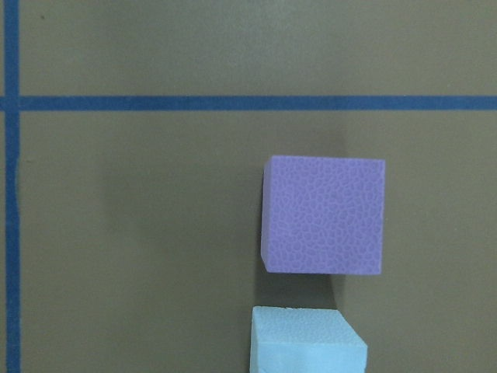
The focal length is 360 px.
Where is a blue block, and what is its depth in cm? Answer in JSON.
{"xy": [293, 339], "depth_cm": 19.3}
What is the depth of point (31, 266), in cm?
24.2
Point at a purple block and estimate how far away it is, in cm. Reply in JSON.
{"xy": [323, 202], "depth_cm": 18.8}
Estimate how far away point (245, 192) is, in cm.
24.7
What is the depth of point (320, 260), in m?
0.187
